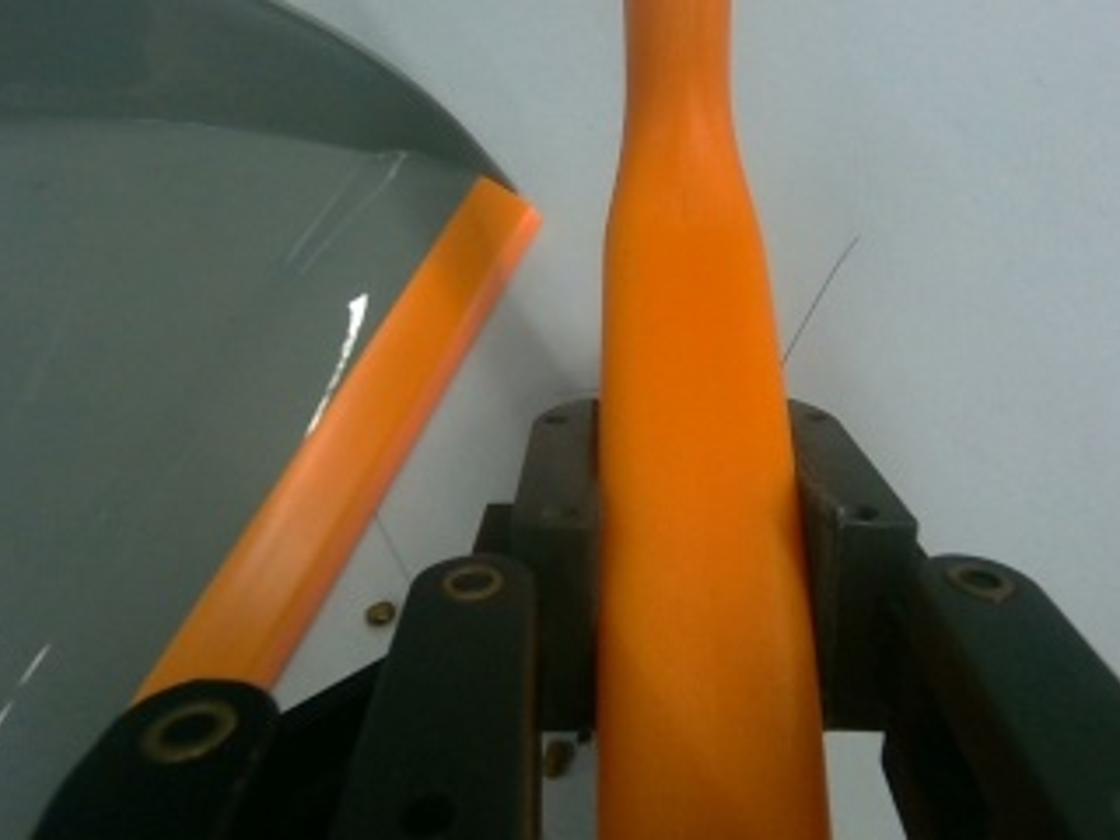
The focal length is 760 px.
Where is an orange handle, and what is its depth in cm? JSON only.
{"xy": [708, 680], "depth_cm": 7.6}
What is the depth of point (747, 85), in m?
0.210
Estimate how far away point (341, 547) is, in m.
0.139
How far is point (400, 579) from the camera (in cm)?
14.0
